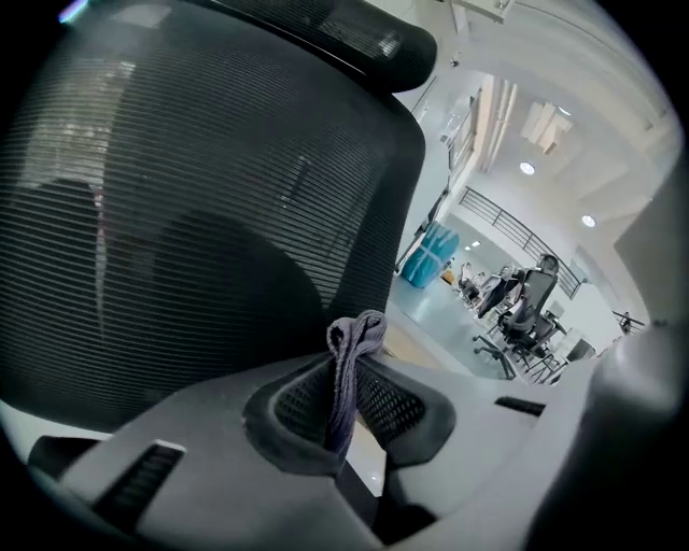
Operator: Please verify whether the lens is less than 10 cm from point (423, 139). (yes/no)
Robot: No
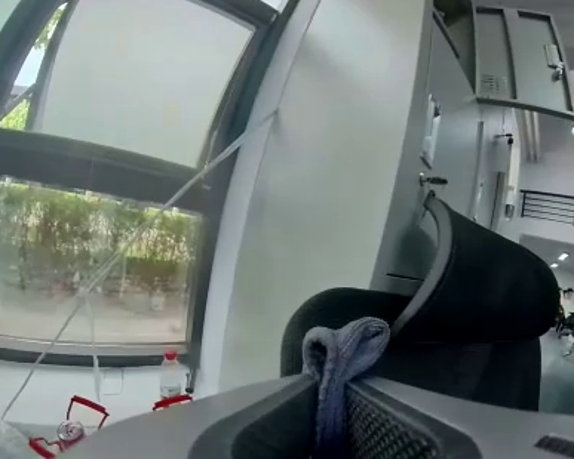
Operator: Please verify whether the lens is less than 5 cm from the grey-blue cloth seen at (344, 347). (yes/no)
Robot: No
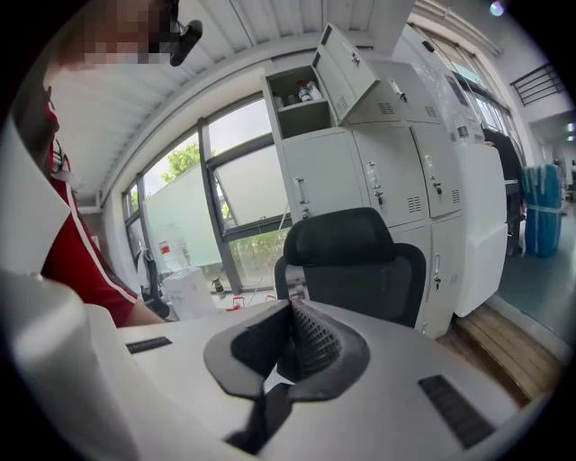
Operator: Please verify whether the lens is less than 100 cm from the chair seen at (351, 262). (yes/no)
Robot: Yes
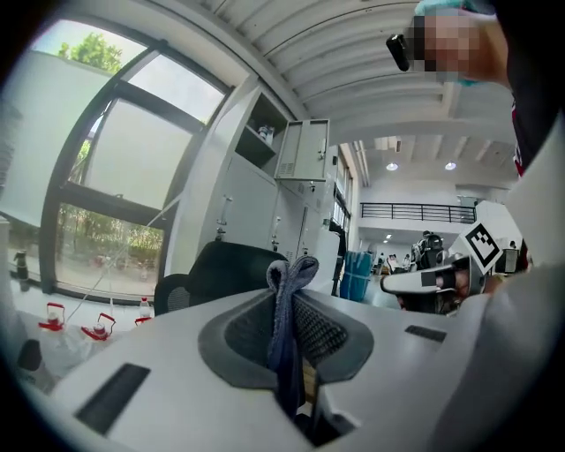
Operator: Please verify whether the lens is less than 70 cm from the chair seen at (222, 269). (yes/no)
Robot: Yes
